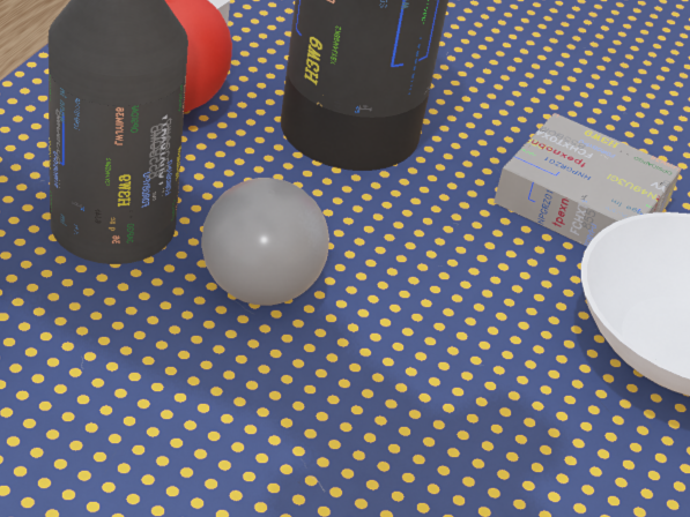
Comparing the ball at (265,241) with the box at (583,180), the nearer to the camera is the ball.
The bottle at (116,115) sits 68.2 centimetres from the camera.
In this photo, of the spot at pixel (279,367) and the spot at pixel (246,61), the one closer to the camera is the spot at pixel (279,367).
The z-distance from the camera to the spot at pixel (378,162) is 83.6 centimetres.
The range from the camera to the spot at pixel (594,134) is 84.9 centimetres.
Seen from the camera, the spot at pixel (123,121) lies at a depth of 68.5 centimetres.
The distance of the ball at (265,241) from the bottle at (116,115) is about 9.6 centimetres.
